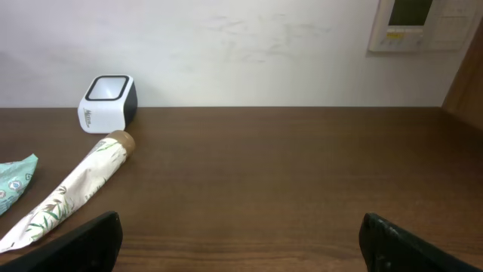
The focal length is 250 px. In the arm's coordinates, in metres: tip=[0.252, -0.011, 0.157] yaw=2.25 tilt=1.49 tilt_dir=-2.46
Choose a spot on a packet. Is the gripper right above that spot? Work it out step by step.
Packet: at (13, 181)
Where the gripper would land: below the image
Offset right in the image ≈ -0.305 m
Offset up in the image ≈ 0.184 m
Image right, in the arm's axes = (cos(yaw), sin(yaw)) = (cos(2.25), sin(2.25)) = (-0.628, 0.778)
Image up, in the arm's axes = (-sin(yaw), cos(yaw)) = (-0.778, -0.628)
Move = offset right × image right + offset up × image up = -0.305 × (-0.628, 0.778) + 0.184 × (-0.778, -0.628) = (0.048, -0.353) m
Target = tip + move = (0.252, -0.011) + (0.048, -0.353) = (0.300, -0.364) m
Distance to move = √(0.048² + (-0.353)²) = 0.356 m
Lined up (within 0.02 m)? 0.356 ≥ 0.02, so no
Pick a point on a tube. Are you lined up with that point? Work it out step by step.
Tube: at (72, 188)
Where the gripper would land: below the image
Offset right in the image ≈ -0.217 m
Offset up in the image ≈ 0.170 m
Image right, in the arm's axes = (cos(yaw), sin(yaw)) = (cos(2.25), sin(2.25)) = (-0.628, 0.778)
Image up, in the arm's axes = (-sin(yaw), cos(yaw)) = (-0.778, -0.628)
Move = offset right × image right + offset up × image up = -0.217 × (-0.628, 0.778) + 0.170 × (-0.778, -0.628) = (0.004, -0.276) m
Target = tip + move = (0.252, -0.011) + (0.004, -0.276) = (0.256, -0.287) m
Distance to move = √(0.004² + (-0.276)²) = 0.276 m
Lined up (within 0.02 m)? 0.276 ≥ 0.02, so no
